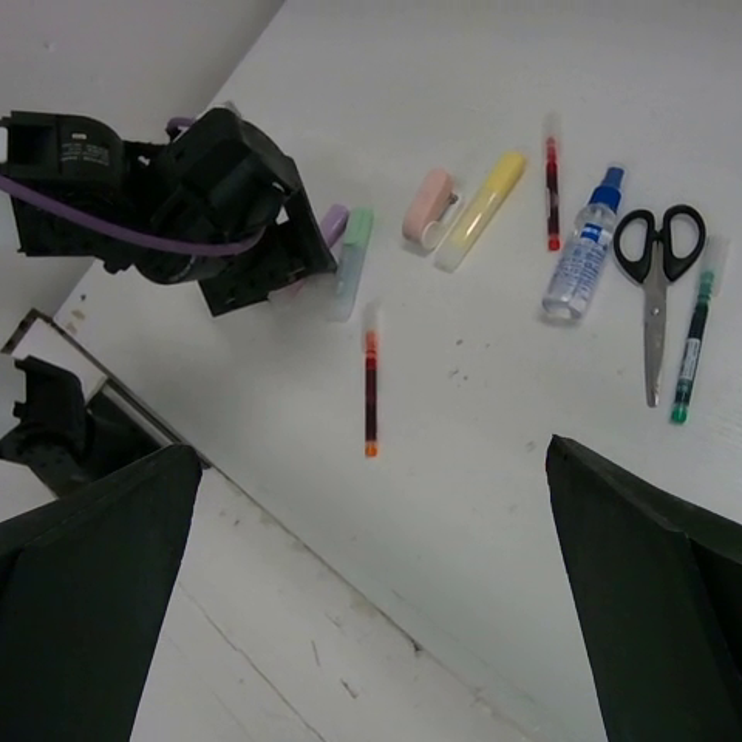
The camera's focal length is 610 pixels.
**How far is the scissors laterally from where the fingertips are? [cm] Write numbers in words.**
right by twenty centimetres

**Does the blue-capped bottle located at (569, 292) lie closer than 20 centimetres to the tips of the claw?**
no

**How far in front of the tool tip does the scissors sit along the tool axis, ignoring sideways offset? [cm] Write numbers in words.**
twenty-seven centimetres

